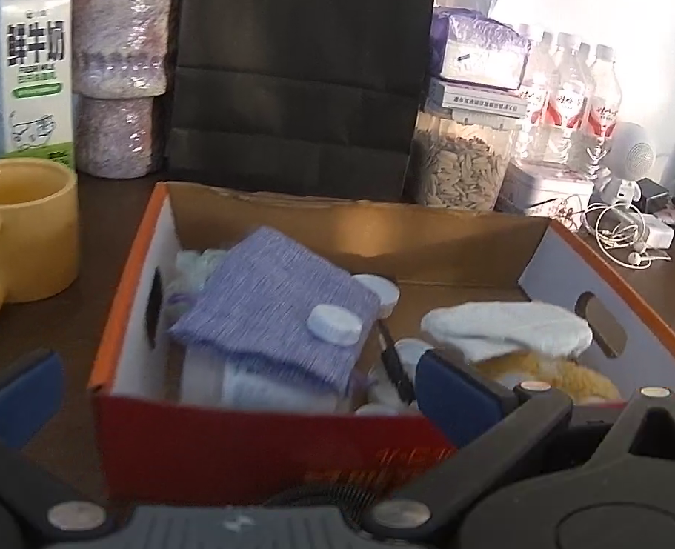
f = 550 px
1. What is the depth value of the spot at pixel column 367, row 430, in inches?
8.5 inches
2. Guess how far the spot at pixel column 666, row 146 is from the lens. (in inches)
29.7 inches
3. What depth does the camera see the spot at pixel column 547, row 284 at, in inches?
17.4 inches
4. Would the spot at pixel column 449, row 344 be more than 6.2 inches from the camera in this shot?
yes
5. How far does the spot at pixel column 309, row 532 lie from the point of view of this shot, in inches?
2.4 inches
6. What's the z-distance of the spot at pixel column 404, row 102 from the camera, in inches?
21.6 inches
